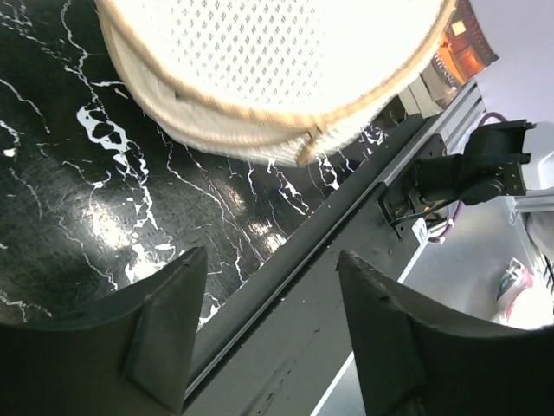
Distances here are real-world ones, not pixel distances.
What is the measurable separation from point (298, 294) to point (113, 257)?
0.189 m

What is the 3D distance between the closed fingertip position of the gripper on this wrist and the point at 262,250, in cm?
19.7

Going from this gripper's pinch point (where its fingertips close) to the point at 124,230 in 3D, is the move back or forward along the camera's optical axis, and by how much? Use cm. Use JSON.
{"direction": "forward", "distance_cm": 11.9}

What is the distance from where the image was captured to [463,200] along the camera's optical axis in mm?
438

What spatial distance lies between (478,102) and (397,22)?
2.066ft

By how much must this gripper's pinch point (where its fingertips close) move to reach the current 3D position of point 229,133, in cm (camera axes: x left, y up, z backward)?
(2.0, 5.5, -0.5)

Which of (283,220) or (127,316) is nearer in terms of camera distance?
(127,316)

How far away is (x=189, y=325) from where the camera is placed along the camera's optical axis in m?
0.120

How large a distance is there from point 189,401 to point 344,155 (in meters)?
0.317

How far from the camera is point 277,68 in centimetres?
14.6

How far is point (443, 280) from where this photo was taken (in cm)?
53.6

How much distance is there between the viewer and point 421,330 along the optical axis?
6.7cm

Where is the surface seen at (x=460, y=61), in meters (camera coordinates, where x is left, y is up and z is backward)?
(-0.273, 0.224, -0.499)

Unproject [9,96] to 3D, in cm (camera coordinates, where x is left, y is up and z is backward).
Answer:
(18.6, 7.9, -23.1)

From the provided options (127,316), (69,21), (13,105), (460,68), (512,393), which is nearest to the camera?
(512,393)

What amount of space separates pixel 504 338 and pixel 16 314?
28.0cm

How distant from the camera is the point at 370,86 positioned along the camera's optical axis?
157 millimetres

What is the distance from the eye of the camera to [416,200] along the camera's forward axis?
485 millimetres

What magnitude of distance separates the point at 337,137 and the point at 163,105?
8.4 cm

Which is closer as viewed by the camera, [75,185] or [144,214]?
[75,185]

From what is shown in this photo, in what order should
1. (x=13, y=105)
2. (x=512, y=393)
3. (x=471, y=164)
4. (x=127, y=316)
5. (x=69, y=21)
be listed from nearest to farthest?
(x=512, y=393)
(x=127, y=316)
(x=13, y=105)
(x=69, y=21)
(x=471, y=164)

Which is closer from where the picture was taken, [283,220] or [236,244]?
[236,244]

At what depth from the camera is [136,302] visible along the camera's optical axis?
84mm

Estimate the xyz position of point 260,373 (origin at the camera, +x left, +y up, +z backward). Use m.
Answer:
(0.017, -0.159, -0.329)

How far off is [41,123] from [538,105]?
0.768 m

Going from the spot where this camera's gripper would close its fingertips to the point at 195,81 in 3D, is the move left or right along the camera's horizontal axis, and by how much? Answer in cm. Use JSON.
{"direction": "left", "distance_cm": 3.2}

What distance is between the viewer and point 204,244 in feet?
1.009
